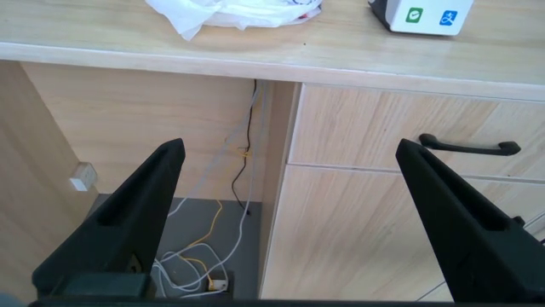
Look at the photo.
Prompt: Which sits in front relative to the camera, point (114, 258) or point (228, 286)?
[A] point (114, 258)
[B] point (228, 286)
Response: A

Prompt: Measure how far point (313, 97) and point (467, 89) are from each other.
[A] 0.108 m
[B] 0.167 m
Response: B

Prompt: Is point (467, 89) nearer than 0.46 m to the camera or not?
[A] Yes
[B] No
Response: A

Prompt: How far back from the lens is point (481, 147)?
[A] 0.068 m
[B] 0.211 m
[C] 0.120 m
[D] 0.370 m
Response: D

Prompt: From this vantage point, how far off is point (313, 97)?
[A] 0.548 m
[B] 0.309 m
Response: B

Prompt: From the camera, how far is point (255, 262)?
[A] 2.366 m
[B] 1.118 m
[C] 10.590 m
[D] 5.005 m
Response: B

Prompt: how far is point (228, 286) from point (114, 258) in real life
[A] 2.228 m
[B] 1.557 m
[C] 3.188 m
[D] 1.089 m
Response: D

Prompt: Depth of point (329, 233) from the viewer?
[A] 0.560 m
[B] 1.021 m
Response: A

